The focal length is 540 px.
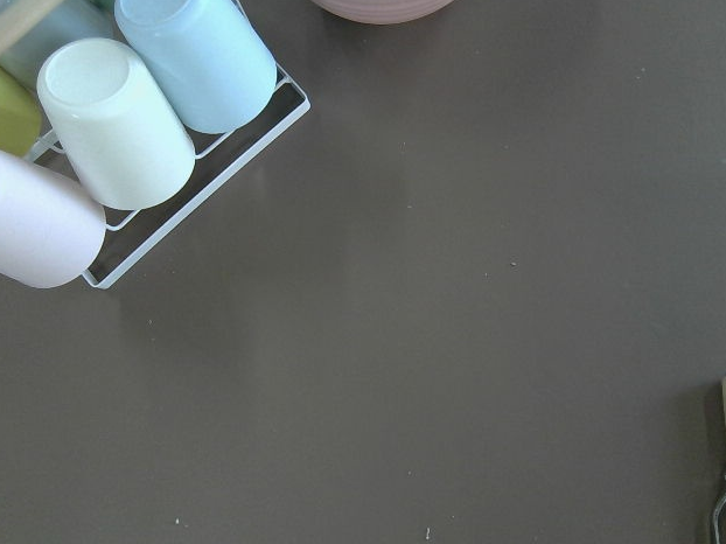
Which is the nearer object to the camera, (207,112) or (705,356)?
(207,112)

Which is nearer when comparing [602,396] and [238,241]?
[602,396]

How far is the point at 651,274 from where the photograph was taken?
0.399m

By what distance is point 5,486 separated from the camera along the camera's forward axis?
414mm

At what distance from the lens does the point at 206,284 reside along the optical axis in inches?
16.69

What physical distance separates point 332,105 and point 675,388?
1.091 feet

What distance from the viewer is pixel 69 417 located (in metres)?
0.417

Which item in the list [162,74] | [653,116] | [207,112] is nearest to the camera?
[162,74]

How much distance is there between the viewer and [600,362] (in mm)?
393

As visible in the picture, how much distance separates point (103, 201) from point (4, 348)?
0.184 meters

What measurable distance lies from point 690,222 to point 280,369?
1.064 ft

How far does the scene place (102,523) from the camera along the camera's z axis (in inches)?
15.92

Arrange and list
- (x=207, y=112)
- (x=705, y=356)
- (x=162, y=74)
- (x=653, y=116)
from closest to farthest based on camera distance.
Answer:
(x=162, y=74)
(x=207, y=112)
(x=705, y=356)
(x=653, y=116)

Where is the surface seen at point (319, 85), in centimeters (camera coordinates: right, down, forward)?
(-3.5, -15.0, 43.9)

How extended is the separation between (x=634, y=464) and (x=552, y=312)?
11.9 cm

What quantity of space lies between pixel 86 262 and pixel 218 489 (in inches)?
7.47

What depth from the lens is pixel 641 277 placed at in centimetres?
40.0

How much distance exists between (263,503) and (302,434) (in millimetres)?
57

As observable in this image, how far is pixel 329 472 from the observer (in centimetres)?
39.7

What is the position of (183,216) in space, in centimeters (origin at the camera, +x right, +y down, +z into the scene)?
(-14.3, -4.4, 43.2)

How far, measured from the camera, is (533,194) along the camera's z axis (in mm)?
414

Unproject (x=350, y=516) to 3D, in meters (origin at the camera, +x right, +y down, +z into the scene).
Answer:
(-0.009, 0.177, 0.392)

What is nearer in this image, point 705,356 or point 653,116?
point 705,356
